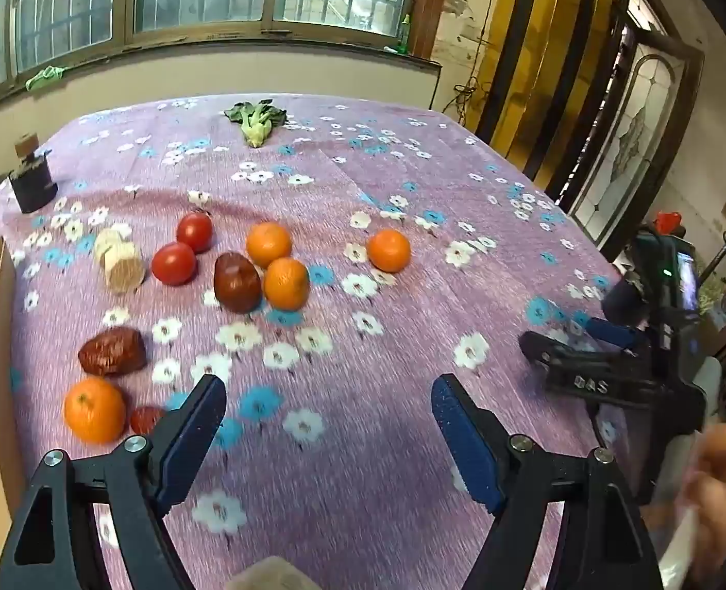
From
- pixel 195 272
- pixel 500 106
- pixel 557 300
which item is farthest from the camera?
pixel 500 106

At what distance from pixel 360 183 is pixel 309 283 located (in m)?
0.17

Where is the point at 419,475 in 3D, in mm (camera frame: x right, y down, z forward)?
(33, 96, 149)

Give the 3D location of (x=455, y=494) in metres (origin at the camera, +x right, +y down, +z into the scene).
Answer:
(0.054, 0.109, 0.145)

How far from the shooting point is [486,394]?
19.1 cm

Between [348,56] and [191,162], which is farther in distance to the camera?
[348,56]

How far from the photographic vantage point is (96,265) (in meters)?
0.19

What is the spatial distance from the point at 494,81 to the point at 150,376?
1.62 metres

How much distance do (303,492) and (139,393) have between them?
10.5cm

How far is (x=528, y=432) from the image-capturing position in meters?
0.18

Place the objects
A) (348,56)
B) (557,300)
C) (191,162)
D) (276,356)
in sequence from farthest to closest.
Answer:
(348,56)
(191,162)
(557,300)
(276,356)

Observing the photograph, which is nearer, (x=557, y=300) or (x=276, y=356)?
(x=276, y=356)

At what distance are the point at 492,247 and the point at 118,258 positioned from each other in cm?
33.6

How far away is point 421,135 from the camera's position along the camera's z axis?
526mm

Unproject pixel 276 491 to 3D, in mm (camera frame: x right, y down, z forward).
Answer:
(-39, 95, 128)

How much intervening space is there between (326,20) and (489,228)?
4.574ft

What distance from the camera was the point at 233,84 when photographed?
3.203 ft

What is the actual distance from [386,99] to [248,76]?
604 mm

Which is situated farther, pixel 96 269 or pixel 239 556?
pixel 96 269

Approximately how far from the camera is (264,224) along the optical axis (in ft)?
0.72

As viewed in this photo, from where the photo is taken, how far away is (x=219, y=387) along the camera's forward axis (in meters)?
0.10

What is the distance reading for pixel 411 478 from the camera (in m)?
0.15

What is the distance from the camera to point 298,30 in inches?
37.46
